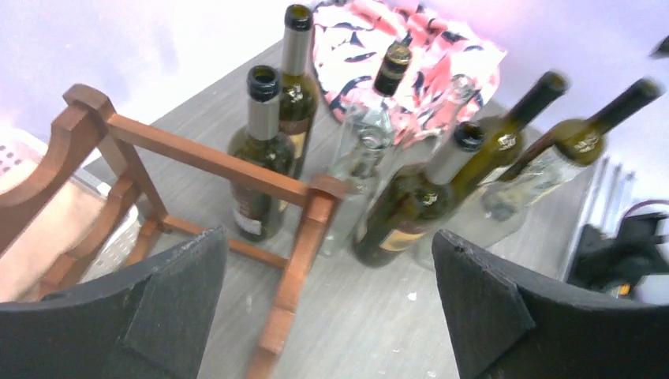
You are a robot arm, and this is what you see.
Looking at the surface at column 652, row 119 and the surface at column 490, row 353, the camera sits closer to the surface at column 490, row 353.
Looking at the surface at column 244, row 223 and the surface at column 101, row 283, the camera sits closer to the surface at column 101, row 283.
Looking at the surface at column 459, row 362 and the surface at column 603, row 189, the camera sits closer to the surface at column 459, row 362.
In camera coordinates, the surface at column 497, row 291 has a depth of 0.088 meters.
